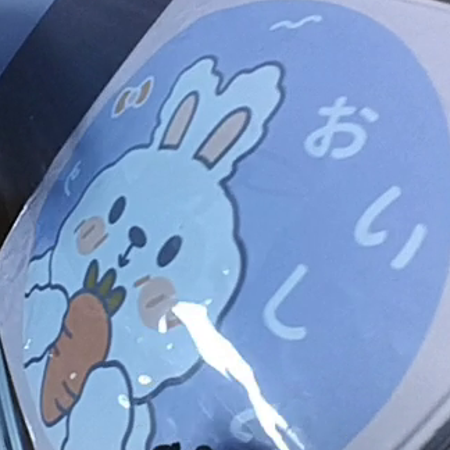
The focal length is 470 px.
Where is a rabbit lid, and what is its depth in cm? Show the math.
Location: (149, 235)
Opposite edges: (111, 323), (276, 65)
Size in pixels = √((276 - 111)² + (323 - 65)²) = 306 px
True size ≈ 8.6 cm
Distance from the camera = focal length · true size / size in pixels = 470 · 8.6 / 306 = 13.2 cm
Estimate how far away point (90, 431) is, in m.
0.121
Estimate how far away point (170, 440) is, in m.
0.102
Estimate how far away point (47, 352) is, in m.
0.152
